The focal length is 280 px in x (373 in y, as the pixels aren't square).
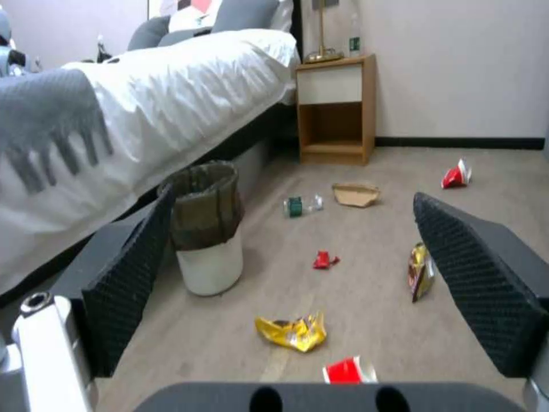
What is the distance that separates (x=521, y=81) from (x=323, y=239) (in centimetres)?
119.4

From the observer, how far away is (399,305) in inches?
29.13

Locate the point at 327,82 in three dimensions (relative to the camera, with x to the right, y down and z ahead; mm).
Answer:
(268, -482, 1462)

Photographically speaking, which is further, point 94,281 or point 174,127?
point 174,127

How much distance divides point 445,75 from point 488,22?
0.233 meters

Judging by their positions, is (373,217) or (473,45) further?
(473,45)

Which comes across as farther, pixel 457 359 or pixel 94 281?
pixel 457 359

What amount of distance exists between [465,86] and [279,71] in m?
0.977

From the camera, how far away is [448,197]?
116.8cm

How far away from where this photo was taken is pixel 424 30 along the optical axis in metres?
1.450

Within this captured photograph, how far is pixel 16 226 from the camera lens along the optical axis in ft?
1.896

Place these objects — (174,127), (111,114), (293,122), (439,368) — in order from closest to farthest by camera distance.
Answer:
1. (439,368)
2. (111,114)
3. (174,127)
4. (293,122)

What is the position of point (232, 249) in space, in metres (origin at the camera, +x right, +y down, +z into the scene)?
(-0.131, 0.101, 0.845)

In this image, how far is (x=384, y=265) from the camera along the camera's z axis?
874 millimetres

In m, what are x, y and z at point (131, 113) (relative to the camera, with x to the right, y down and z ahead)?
(-0.400, -0.191, 0.769)

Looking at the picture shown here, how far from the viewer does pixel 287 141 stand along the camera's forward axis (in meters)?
1.988

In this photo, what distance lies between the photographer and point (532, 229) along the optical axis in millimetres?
921

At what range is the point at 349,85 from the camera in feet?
4.671

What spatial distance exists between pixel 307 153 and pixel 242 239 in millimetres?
744

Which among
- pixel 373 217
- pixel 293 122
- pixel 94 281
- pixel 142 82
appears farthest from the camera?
pixel 293 122

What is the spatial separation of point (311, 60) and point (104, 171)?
1.150 metres

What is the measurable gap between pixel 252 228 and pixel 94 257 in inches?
42.37

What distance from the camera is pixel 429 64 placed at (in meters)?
1.488
